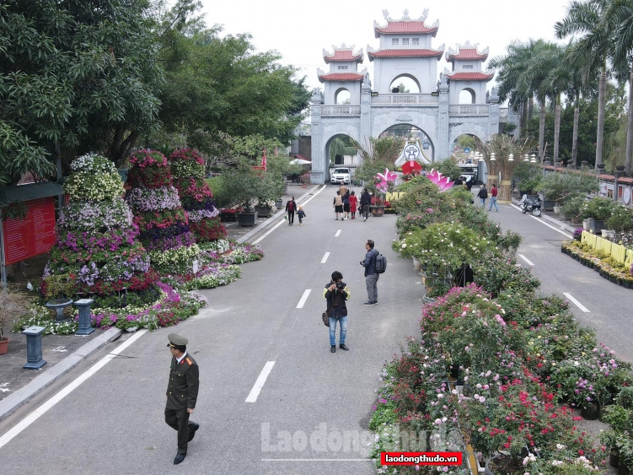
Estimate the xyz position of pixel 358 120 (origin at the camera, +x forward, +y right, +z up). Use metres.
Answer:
(56.77, 4.03, 11.16)

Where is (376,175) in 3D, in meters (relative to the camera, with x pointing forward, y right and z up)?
(36.53, 3.68, 3.83)

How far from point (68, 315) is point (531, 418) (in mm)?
9378

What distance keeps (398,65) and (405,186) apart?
34.7 metres

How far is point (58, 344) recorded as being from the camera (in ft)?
36.7

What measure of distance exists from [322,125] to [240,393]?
49787 millimetres

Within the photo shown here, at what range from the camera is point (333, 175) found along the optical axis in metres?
57.1

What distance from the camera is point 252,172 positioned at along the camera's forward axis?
2786cm

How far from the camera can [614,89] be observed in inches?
2039

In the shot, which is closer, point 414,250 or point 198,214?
point 414,250

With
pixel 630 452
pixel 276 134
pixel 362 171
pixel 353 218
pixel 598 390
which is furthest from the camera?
pixel 276 134

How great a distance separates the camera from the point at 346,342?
11386 millimetres

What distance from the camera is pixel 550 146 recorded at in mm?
54831

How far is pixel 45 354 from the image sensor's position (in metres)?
10.6

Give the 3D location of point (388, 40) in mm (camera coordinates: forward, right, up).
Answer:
(60142, 7250, 19924)

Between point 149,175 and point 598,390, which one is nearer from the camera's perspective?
point 598,390

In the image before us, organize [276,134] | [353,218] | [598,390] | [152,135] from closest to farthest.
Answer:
[598,390], [152,135], [353,218], [276,134]

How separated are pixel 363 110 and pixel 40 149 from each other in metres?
46.3

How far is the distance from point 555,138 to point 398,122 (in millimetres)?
15510

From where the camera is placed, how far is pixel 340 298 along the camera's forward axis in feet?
34.7

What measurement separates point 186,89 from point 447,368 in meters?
12.7

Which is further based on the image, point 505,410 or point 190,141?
point 190,141

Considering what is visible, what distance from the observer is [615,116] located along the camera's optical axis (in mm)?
50331
